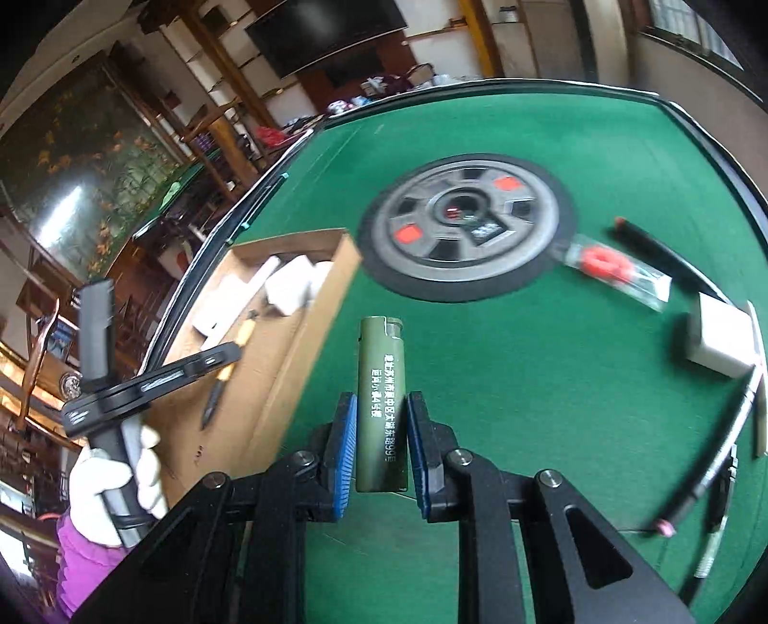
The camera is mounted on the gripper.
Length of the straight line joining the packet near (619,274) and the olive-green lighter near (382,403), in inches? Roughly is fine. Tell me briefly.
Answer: As the crow flies, the packet near (619,274) to the olive-green lighter near (382,403) is 8 in.
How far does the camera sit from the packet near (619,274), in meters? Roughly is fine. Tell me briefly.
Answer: Seen from the camera, the packet near (619,274) lies at a depth of 0.17 m.
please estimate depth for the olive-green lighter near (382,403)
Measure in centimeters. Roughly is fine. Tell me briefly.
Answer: The depth of the olive-green lighter near (382,403) is 11 cm.
